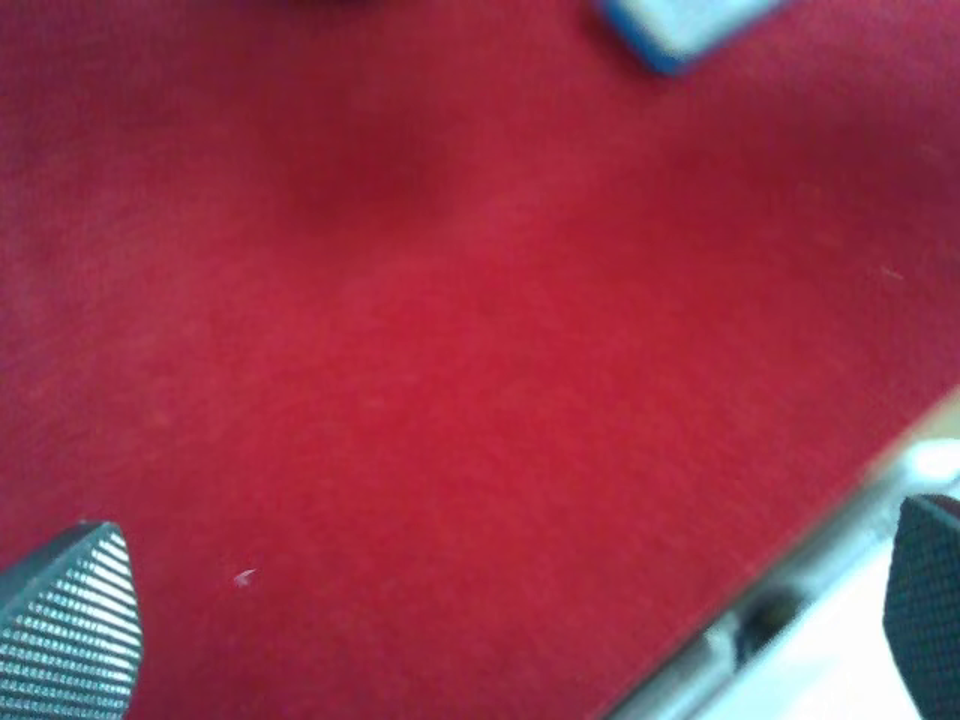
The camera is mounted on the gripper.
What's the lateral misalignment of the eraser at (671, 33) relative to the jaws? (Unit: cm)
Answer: Best guess: 8.5 cm to the right.
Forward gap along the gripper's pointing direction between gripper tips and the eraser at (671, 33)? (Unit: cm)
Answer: Roughly 34.3 cm ahead of the tips.
